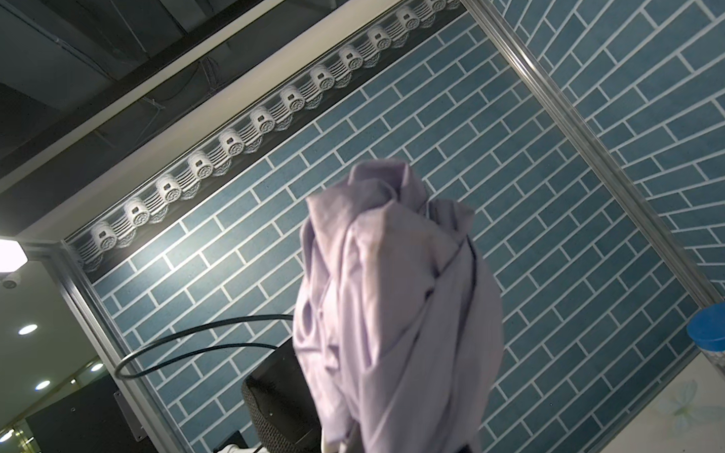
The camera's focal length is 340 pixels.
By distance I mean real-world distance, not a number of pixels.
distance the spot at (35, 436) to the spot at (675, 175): 128 cm
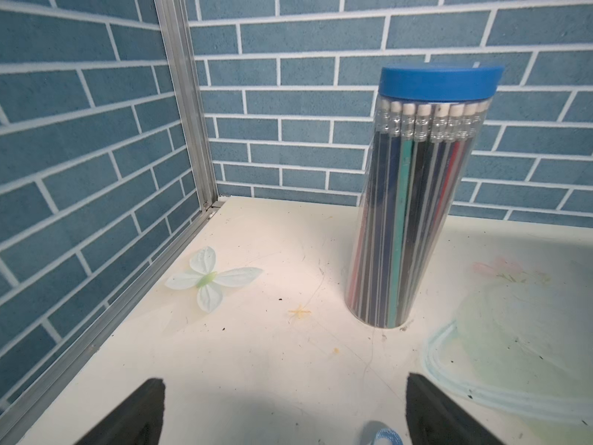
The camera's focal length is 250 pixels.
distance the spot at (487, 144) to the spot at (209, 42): 46 cm
